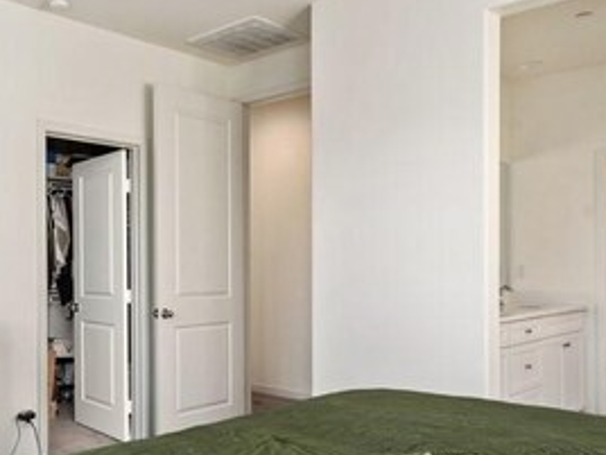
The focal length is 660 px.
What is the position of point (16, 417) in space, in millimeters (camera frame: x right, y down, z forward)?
(-1558, 1044, 3352)

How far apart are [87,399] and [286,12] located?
289cm

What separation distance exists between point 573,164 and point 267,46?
2505mm

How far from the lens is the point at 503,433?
6.02 feet

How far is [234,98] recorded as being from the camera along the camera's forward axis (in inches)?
190

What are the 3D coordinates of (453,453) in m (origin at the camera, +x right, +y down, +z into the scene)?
(0.33, 0.52, 1.62)

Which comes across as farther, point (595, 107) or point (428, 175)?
point (595, 107)

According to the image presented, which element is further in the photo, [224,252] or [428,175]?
[224,252]

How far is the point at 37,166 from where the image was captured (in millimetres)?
3519

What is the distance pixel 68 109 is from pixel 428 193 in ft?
6.70

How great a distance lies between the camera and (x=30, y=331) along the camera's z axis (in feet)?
11.3

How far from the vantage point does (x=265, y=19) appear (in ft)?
13.2

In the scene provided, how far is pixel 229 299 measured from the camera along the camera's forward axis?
4.60 m

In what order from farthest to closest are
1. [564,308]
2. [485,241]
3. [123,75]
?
[564,308] > [123,75] > [485,241]

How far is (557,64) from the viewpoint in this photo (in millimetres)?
5378

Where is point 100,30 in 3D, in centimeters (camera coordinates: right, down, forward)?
(-124, -121, 396)

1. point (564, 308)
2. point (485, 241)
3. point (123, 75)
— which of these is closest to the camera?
point (485, 241)

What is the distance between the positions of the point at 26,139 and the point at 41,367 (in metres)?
1.29

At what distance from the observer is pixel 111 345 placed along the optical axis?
4.22 metres

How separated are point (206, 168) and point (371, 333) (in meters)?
1.63

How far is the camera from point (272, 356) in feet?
19.1

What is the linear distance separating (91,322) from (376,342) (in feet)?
6.65

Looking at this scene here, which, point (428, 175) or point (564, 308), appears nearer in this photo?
point (428, 175)
